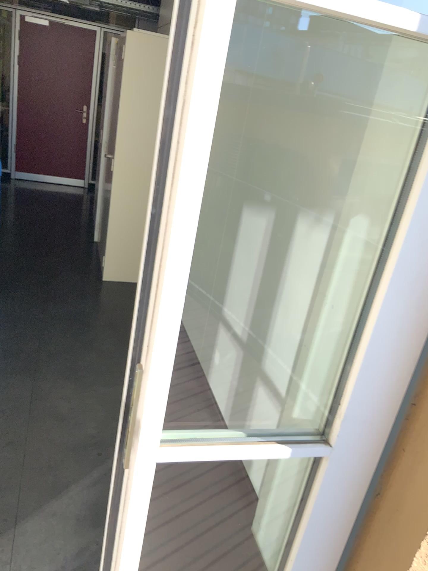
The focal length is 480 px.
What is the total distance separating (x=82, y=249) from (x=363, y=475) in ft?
13.3

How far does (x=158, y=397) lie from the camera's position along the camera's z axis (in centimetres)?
84

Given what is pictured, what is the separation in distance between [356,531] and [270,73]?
1.88 metres

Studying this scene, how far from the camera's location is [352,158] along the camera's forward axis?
4.88 ft

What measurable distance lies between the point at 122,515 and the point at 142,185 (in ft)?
9.79

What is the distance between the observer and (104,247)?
13.4 ft

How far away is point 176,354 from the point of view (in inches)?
105

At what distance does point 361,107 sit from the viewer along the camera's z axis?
4.77 feet

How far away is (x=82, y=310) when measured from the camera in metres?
3.46

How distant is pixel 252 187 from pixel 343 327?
3.67ft

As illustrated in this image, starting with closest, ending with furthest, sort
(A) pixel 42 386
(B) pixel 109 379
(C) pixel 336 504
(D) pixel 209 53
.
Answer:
(D) pixel 209 53
(C) pixel 336 504
(A) pixel 42 386
(B) pixel 109 379

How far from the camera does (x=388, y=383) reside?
969mm

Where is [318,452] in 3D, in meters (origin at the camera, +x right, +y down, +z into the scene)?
(0.22, 0.36, 1.01)

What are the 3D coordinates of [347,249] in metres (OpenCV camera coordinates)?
(0.40, -0.10, 1.42)

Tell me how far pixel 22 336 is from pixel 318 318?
81.7 inches

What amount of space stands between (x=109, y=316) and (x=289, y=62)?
212 cm

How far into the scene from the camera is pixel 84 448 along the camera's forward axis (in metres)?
2.18

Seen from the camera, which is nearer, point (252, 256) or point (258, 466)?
point (258, 466)

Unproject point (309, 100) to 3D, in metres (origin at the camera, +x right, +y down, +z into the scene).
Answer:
(0.36, -0.69, 1.79)

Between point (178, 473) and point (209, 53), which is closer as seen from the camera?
point (209, 53)

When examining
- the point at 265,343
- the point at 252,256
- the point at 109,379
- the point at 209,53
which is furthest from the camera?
the point at 109,379

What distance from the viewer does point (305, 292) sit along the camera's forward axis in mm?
1762

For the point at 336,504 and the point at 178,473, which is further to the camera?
the point at 178,473
